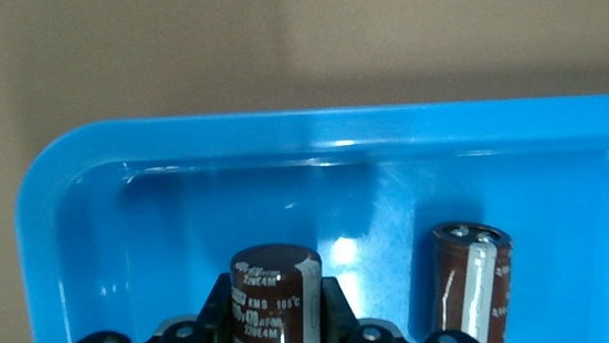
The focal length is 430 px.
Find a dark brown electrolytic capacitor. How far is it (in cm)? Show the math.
Pixel: (274, 276)
Edge pixels: (233, 329), (319, 329)
Size in the image = 319 - 233 = 86 px
Actual size ≈ 2.7 cm
Distance from the camera = focal length × actual size / size in the image = 430 × 2.7 / 86 = 13.5 cm
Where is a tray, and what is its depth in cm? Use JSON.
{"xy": [137, 209], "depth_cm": 17.0}
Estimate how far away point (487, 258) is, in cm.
15.3
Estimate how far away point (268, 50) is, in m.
0.166
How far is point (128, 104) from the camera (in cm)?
16.6
